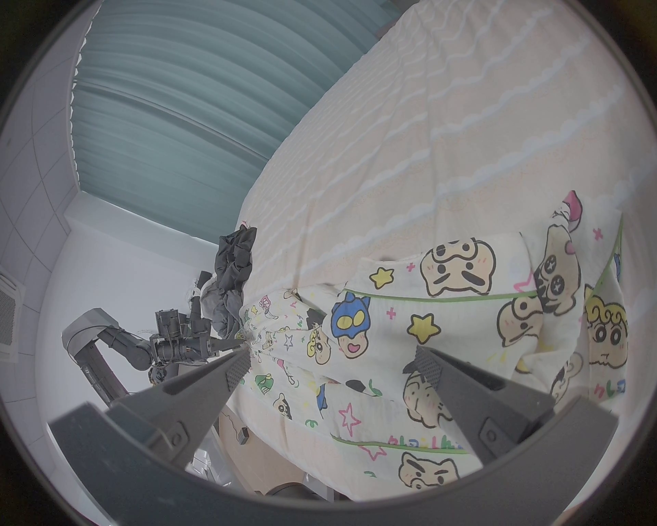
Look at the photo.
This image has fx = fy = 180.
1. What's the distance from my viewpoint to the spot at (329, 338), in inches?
Its depth is about 6 inches.
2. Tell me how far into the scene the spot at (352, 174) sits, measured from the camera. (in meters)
About 0.28 meters from the camera.
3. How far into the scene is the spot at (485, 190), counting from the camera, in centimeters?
Its depth is about 12 centimeters.
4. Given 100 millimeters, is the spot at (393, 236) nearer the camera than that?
Nope
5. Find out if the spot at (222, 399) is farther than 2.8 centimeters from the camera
Yep
